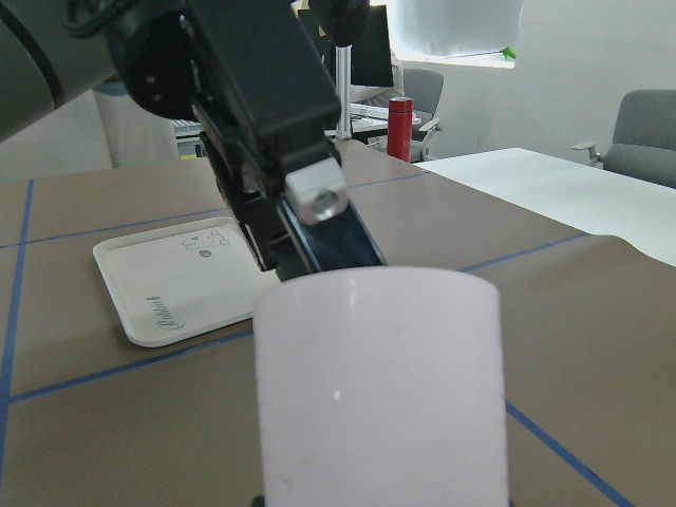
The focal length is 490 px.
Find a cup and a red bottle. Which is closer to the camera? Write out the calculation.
Cup: pixel (378, 359), depth ≈ 13.1 cm
Red bottle: pixel (399, 118), depth ≈ 128.3 cm
Depths: 13.1 < 128.3
Closer: cup
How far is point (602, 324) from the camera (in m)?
0.55
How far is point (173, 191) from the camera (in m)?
1.00
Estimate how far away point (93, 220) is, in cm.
85.8
